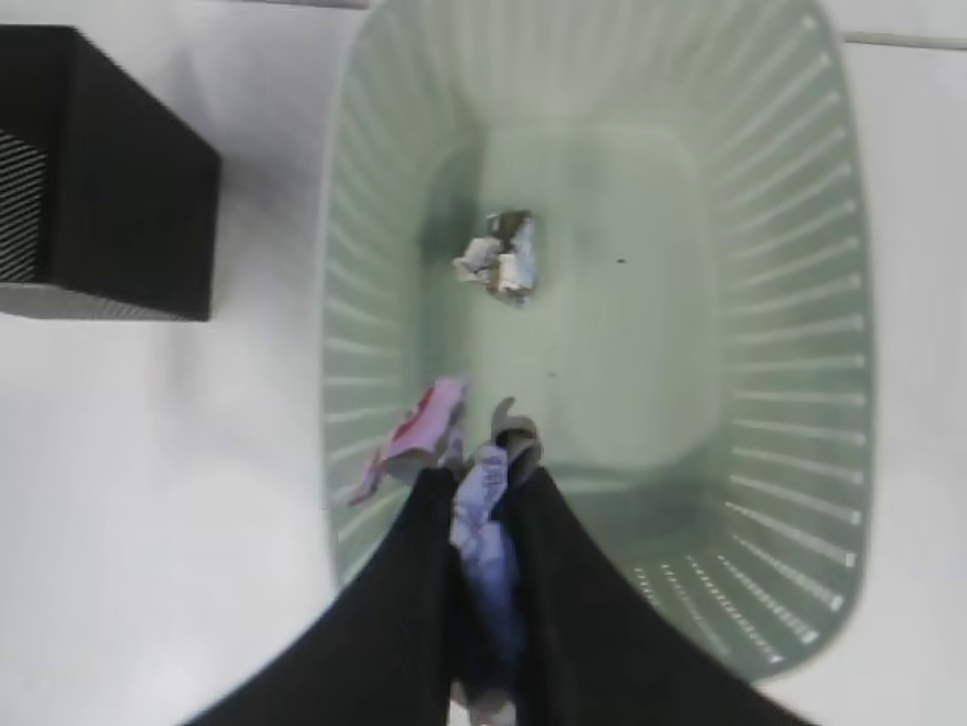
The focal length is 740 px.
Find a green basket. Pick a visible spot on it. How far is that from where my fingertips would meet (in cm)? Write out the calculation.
Where the fingertips would meet: at (479, 489), depth ≈ 12.1 cm
Green basket: at (786, 380), depth ≈ 25.7 cm
Ahead = object depth - fingertip depth = 25.7 - 12.1 = 13.6 cm
Right of the fingertips ≈ 10.5 cm
Down from the fingertips ≈ -0.9 cm
Total distance = √(ahead² + right² + down²) = √(13.6² + 10.5² + (-0.9)²) = 17.2 cm
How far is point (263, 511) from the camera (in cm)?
29.9
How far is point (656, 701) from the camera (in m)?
0.06
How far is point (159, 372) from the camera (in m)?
0.30
